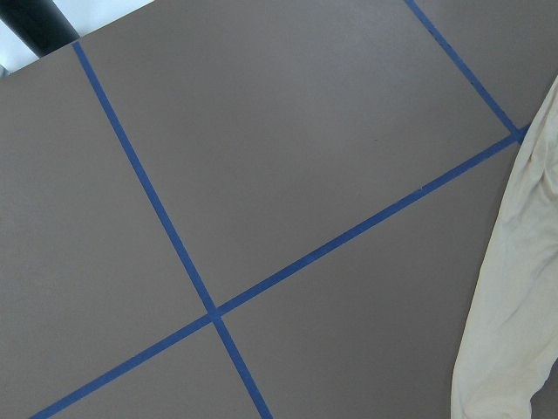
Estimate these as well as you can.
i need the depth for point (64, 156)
It's 48.6 centimetres away.
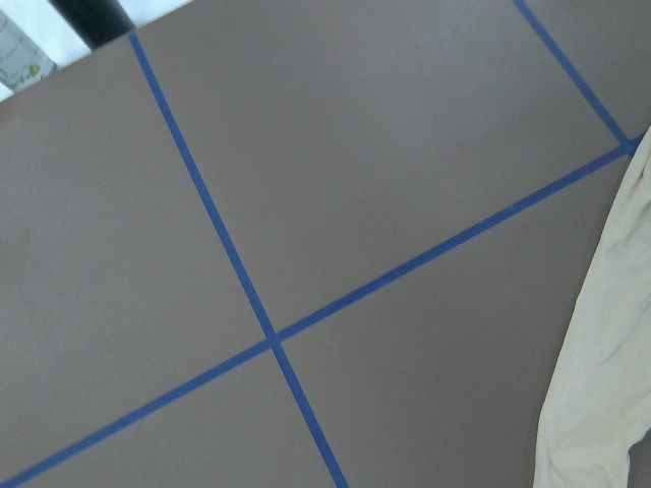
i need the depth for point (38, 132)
It's 53.9 centimetres away.
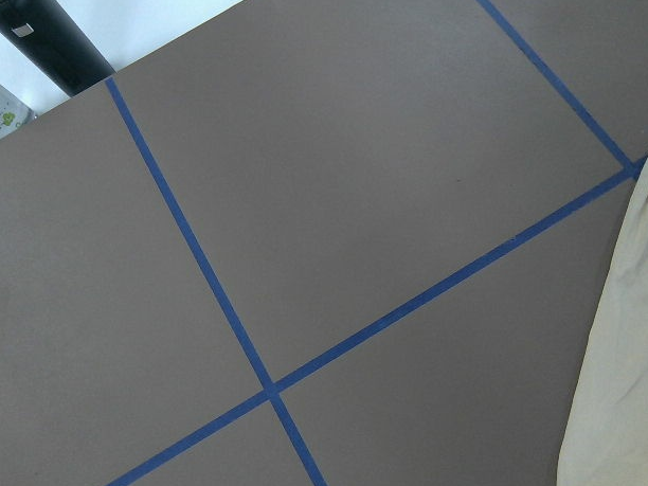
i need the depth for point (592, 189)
It's 46.9 centimetres away.
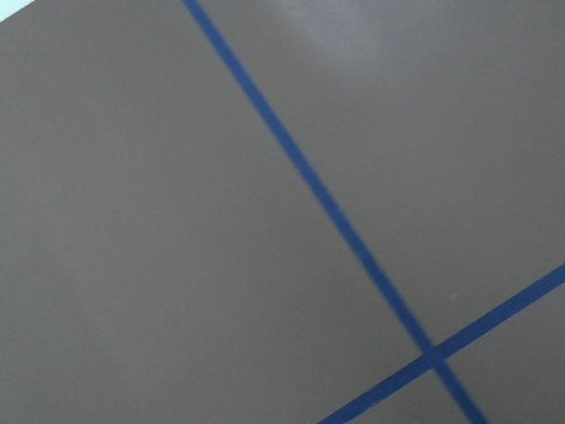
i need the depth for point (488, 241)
It's 38.8 centimetres away.
